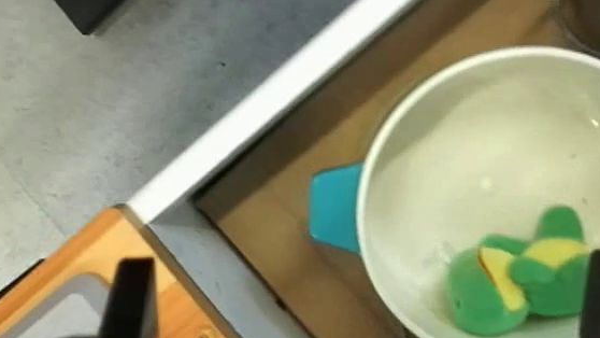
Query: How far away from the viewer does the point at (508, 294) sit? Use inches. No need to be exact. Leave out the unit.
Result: 13
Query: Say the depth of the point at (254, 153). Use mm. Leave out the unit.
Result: 370
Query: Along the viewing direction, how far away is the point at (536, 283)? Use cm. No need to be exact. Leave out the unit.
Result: 33
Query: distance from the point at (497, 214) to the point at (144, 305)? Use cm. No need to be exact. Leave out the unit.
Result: 25
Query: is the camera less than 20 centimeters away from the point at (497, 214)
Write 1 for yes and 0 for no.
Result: 0
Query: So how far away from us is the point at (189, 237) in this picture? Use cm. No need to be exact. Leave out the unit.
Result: 34
